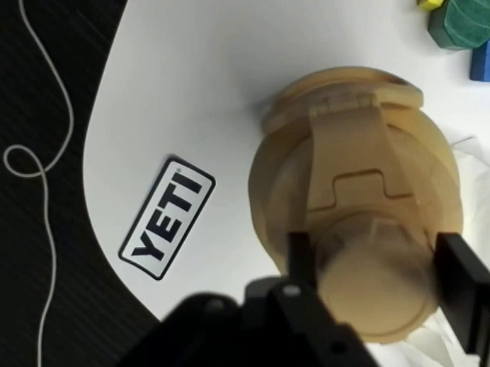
Which of the YETI sticker and the green block at <462, 27> is the camera farther from? the YETI sticker
Quick check: the YETI sticker wider than 0.07 m? no
